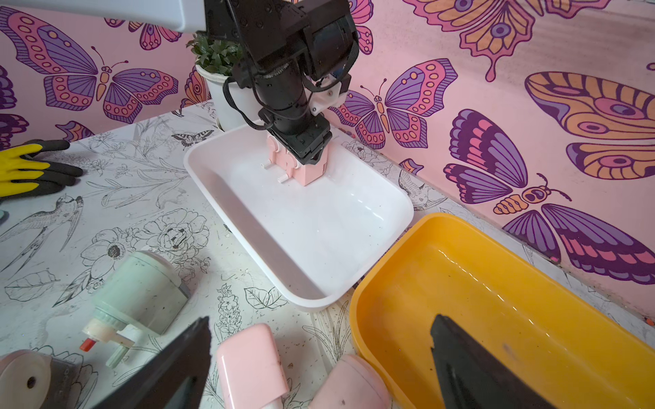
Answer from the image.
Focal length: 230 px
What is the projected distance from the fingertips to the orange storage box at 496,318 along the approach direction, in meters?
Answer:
0.165 m
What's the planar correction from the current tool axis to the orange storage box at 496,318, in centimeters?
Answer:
24.9 cm to the right, 20.1 cm down
